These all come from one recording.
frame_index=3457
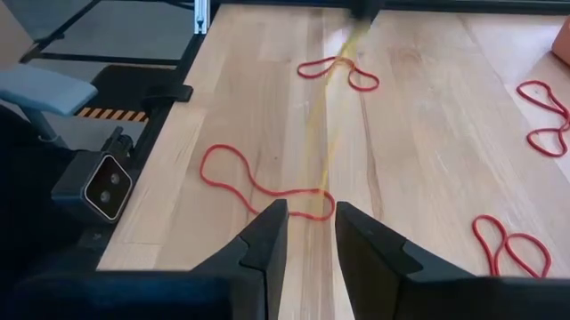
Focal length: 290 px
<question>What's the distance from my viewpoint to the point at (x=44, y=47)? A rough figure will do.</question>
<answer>About 1.99 m from the camera.</answer>
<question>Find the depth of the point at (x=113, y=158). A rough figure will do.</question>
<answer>0.24 m, roughly.</answer>
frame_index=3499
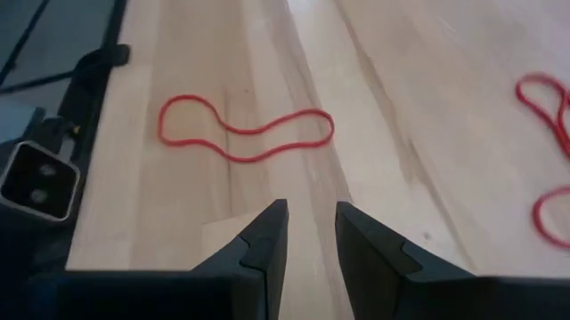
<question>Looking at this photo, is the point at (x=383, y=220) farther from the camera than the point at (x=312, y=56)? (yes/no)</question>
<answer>no</answer>
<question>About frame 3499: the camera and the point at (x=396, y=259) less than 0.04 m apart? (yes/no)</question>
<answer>no</answer>
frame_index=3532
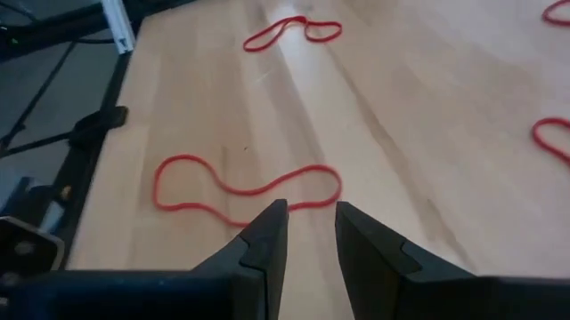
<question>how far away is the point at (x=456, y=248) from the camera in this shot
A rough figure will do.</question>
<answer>Roughly 0.14 m.</answer>
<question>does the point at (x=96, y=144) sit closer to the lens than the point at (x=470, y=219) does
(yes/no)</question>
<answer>no</answer>
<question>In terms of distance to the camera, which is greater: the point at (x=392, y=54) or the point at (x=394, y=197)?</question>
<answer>That would be the point at (x=392, y=54).</answer>
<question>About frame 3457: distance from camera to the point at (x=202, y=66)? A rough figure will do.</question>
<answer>The camera is 0.40 m from the point at (x=202, y=66).</answer>
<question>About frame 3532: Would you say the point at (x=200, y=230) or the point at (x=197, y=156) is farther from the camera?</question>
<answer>It would be the point at (x=197, y=156).</answer>
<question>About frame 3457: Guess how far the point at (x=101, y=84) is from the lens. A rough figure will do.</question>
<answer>Its depth is about 1.71 m.</answer>
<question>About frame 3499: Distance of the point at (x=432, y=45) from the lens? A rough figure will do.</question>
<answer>Roughly 0.22 m.</answer>
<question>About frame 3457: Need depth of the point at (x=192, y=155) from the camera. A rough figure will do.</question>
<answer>That's 0.30 m.</answer>
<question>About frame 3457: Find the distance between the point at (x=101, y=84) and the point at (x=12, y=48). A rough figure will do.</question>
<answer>Just about 0.74 m.</answer>
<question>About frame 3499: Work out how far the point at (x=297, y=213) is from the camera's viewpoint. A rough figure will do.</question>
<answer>Looks like 0.17 m.</answer>
